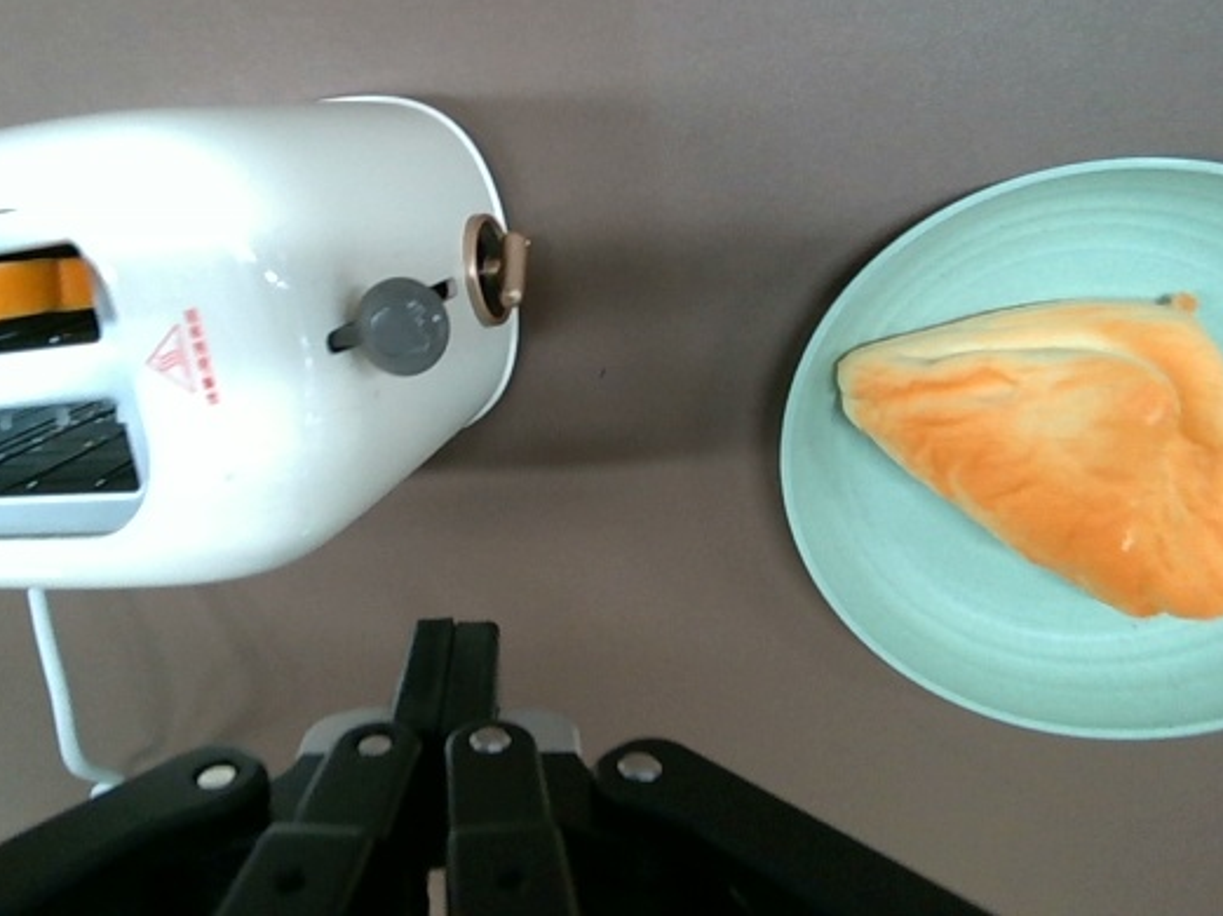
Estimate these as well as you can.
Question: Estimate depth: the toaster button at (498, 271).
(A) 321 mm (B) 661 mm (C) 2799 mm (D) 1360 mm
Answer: A

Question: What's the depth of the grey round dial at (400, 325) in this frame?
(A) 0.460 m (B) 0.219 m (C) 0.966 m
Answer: B

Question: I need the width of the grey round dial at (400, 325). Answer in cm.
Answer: 2.3 cm

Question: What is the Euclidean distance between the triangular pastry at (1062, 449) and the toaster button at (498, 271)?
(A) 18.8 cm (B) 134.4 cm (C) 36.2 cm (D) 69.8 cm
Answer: A

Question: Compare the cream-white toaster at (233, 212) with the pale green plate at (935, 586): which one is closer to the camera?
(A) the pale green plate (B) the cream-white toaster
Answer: B

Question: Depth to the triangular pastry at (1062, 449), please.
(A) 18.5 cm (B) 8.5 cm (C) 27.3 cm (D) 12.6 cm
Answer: C

